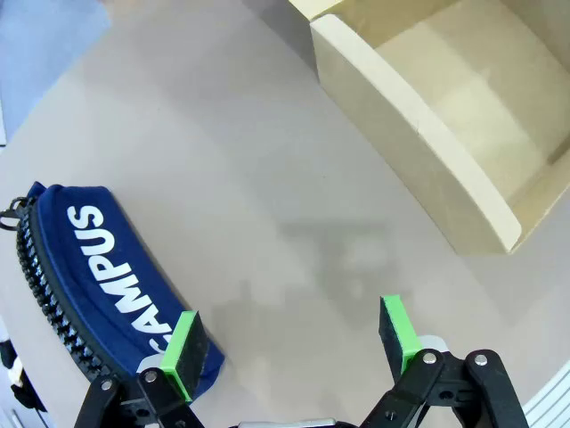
- What's nearer the camera in this picture, the navy pouch @ <90, 277> or the surface at <71, 343>? Answer in a sentence.
- Comparing the navy pouch @ <90, 277> and the surface at <71, 343>, the smaller distance from the camera belongs to the surface at <71, 343>.
- What distance is there between the surface at <71, 343> and the navy pouch @ <90, 277>? Reply in plain English.
- Straight-line distance, the surface at <71, 343> to the navy pouch @ <90, 277>: 0.051 metres.
- How far away does the surface at <384, 387> sit from the point where this was shot? Answer in a sentence.
- Relative to the camera, the surface at <384, 387> sits at a depth of 0.230 metres.
- Which one is closer to the lens, the surface at <33, 100> or the surface at <243, 266>, in this image? Answer in a sentence.
- In the depth comparison of the surface at <33, 100> and the surface at <243, 266>, the closer one is the surface at <243, 266>.
- I want to know how far the surface at <511, 121> is from the camera. Answer in a sentence.
- Measured from the camera, the surface at <511, 121> is 0.235 metres away.
- Distance between the surface at <384, 387> and the surface at <511, 121> please
Answer in a sentence.
- A straight line from the surface at <384, 387> to the surface at <511, 121> would be 0.259 metres long.
- What's the 3D distance the surface at <243, 266> to the surface at <33, 100>? Answer in a sentence.
- The straight-line distance between the surface at <243, 266> and the surface at <33, 100> is 0.388 metres.
- More than 0.34 metres between the camera and the surface at <251, 262>?
- no
